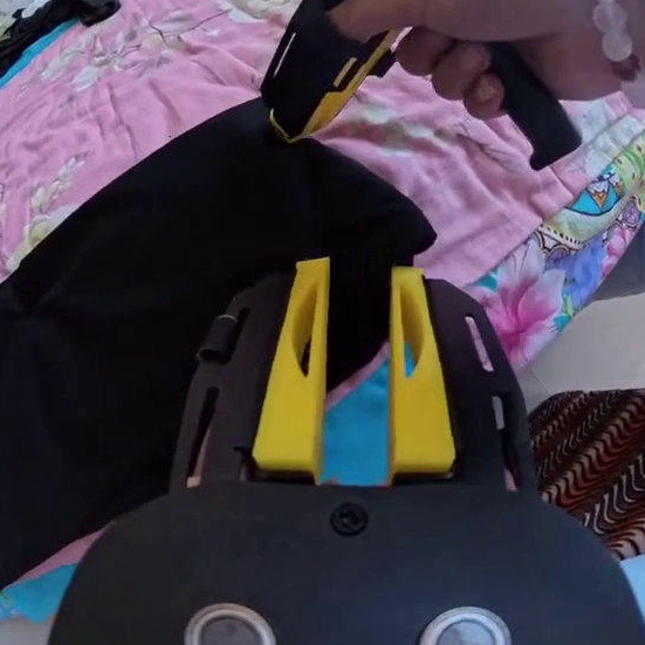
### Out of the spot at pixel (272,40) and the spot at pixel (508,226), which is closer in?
spot at pixel (508,226)

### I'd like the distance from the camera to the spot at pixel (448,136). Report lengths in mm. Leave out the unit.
212

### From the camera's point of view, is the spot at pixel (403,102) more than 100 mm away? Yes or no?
Yes.

